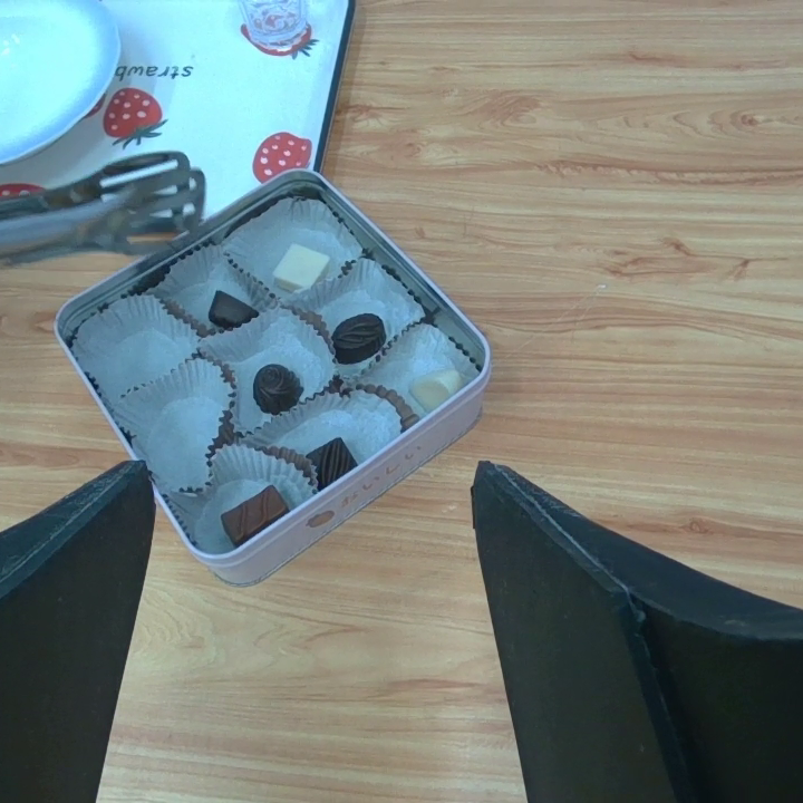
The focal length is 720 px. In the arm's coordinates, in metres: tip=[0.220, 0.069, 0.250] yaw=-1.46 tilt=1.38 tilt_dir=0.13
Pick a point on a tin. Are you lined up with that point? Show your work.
Tin: at (380, 490)
Where the gripper would land, going straight down: (362, 659)
Error right in the image: about 0.012 m
Error up in the image: about 0.085 m
Image right, in the arm's axes = (cos(yaw), sin(yaw)) = (cos(-1.46), sin(-1.46)) = (0.111, -0.994)
Image up, in the arm's axes = (-sin(yaw), cos(yaw)) = (0.994, 0.111)
Move = error right * image right + error up * image up = 0.012 * (0.111, -0.994) + 0.085 * (0.994, 0.111) = (0.086, -0.002) m
Target = tip + move = (0.220, 0.069) + (0.086, -0.002) = (0.306, 0.067) m
Distance to move = sqrt(0.086^2 + (-0.002)^2) = 0.086 m
Lined up (within 0.02 m)? 0.086 >= 0.02, so no
